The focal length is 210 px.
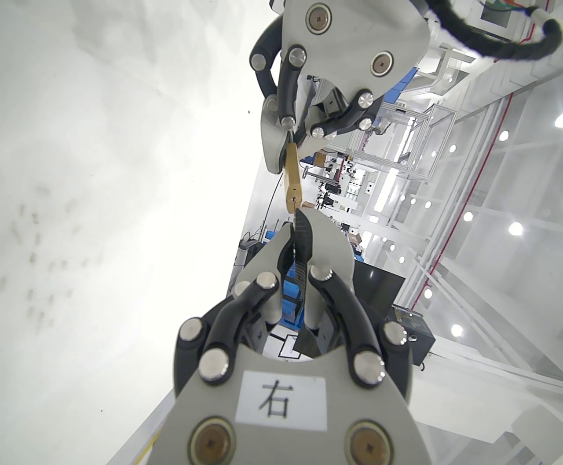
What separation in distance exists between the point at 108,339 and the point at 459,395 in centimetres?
421.5

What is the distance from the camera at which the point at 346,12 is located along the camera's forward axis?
91 millimetres

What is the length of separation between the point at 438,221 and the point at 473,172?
1469 mm

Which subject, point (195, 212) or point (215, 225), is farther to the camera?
point (215, 225)

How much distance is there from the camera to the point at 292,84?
10.9 cm

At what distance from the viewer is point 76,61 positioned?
0.118 meters

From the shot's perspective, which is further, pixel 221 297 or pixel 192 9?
pixel 221 297

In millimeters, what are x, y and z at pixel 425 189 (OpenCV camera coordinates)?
(4516, -1071, 6526)

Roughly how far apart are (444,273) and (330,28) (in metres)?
6.990

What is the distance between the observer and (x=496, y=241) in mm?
4150

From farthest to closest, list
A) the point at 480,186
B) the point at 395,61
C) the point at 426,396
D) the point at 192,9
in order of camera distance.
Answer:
the point at 480,186 > the point at 426,396 > the point at 192,9 > the point at 395,61

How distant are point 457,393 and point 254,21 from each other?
4319 mm

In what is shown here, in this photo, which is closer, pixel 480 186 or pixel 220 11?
pixel 220 11

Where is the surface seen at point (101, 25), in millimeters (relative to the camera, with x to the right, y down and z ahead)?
(-124, -133, 122)

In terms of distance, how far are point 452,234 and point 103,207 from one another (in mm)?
7196

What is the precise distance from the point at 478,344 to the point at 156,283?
596.2 centimetres

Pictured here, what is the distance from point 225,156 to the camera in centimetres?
32.0

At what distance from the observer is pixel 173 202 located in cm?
25.3

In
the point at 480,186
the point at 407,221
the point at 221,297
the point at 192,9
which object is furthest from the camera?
the point at 407,221

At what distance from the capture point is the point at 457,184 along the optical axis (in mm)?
5278

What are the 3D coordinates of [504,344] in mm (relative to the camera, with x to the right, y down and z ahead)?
(3857, 2123, 3298)

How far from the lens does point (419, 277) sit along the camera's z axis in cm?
597.5

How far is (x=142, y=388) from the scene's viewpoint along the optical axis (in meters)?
0.326
